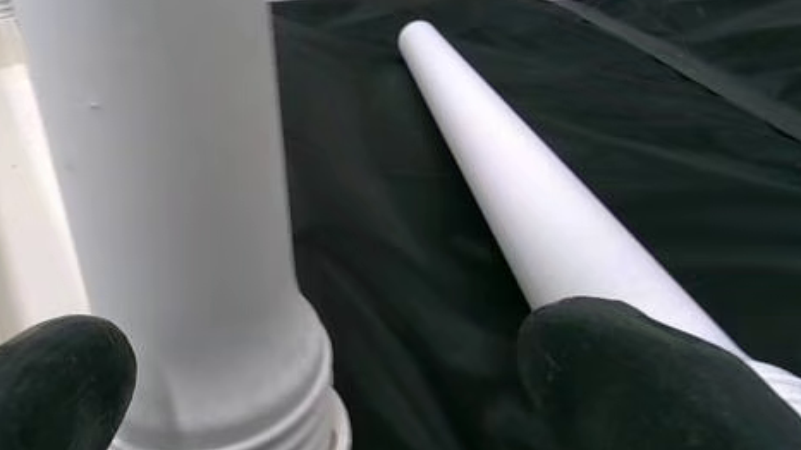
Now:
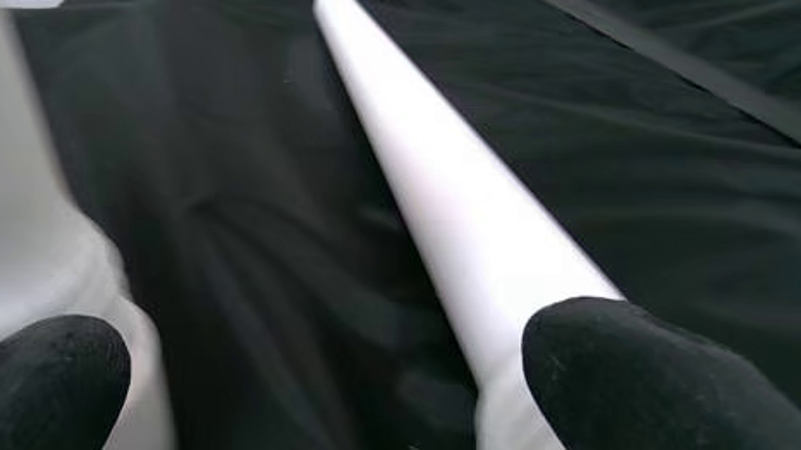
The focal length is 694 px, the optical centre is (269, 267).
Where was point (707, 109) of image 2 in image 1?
[800, 157]
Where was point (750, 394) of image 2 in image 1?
on the gripper
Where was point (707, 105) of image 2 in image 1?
[799, 154]
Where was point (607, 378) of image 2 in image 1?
on the gripper
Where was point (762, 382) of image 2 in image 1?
on the gripper
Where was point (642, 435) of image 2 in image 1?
on the gripper
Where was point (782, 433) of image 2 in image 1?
on the gripper
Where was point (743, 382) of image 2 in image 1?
on the gripper
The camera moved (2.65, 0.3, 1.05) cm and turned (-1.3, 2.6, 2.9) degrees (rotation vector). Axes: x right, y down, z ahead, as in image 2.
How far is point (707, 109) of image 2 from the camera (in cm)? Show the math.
Same point in image 1: (800, 157)
Lens distortion: small
With the camera's turn undone = (800, 157) rotated by (1.3, -2.6, -2.9) degrees = (747, 119)
Shift in x = 747 - 707 = 40 px
Pixels from centre = 747 - 269 = 478 px
Depth = (focal length · move right - pixels from centre · move ahead) / shift = (694 · 2.65 - 478 · 1.05) / 40 = (1839.1 - 501.9) / 40 = 1337.2 / 40 = 33.4 cm
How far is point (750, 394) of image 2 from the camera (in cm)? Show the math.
Same point in image 1: it moves with the camera, so can't triangulate
Estimated depth ≈ 6.8 cm
